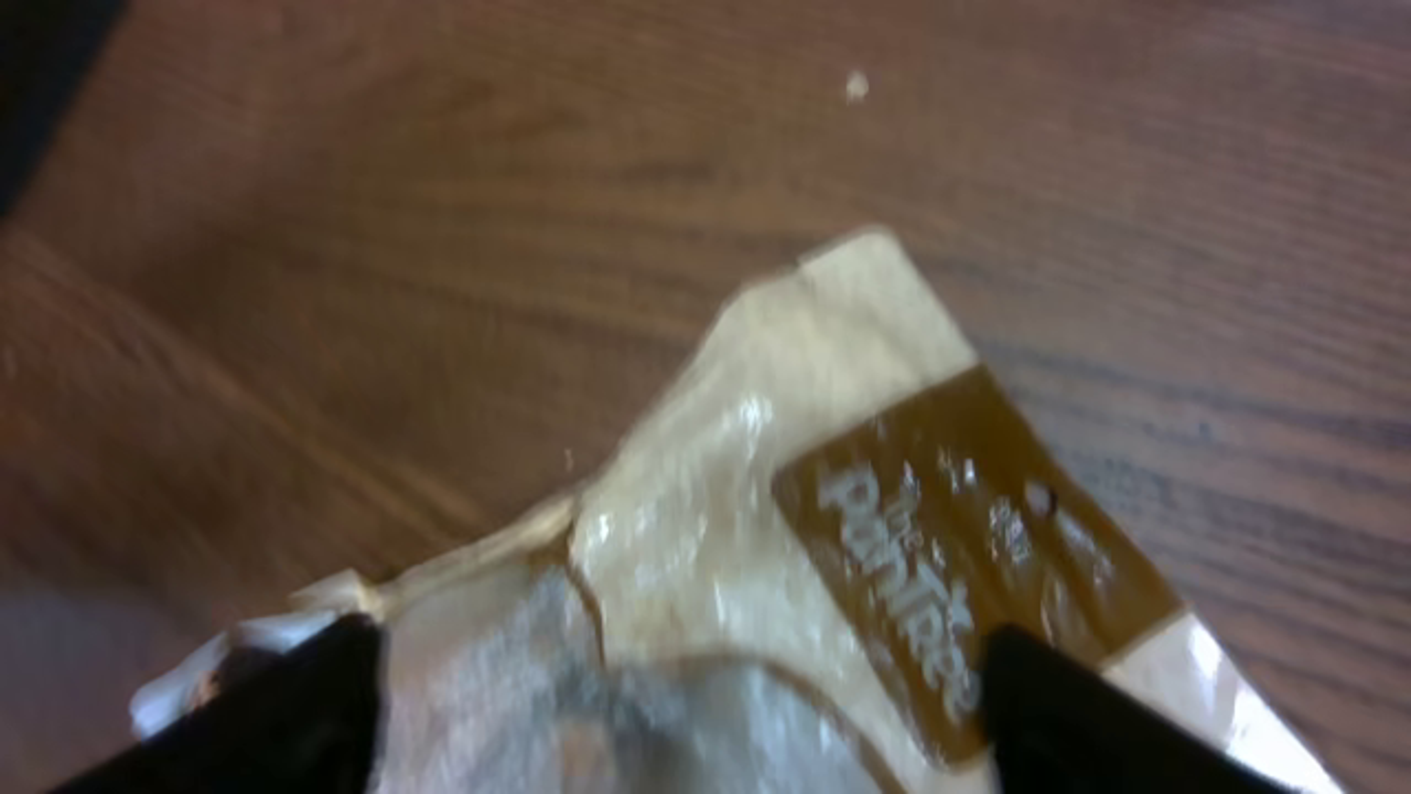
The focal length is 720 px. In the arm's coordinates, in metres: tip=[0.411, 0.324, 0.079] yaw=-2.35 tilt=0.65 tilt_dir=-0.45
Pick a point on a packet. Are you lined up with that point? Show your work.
Packet: at (708, 631)
Going straight down, the gripper lands at: (767, 607)
Error right in the picture ≈ -0.012 m
Error up in the picture ≈ -0.005 m
Picture right, in the arm's axes = (cos(yaw), sin(yaw)) = (cos(-2.35), sin(-2.35)) = (-0.703, -0.711)
Picture up, in the arm's axes = (-sin(yaw), cos(yaw)) = (0.711, -0.703)
Move = error right · picture right + error up · picture up = -0.012 · (-0.703, -0.711) + (-0.005) · (0.711, -0.703) = (0.005, 0.012) m
Target = tip + move = (0.411, 0.324) + (0.005, 0.012) = (0.416, 0.336) m
Length of the move = √(0.005² + 0.012²) = 0.013 m
Lined up (within 0.02 m)? 0.013 < 0.02, so yes
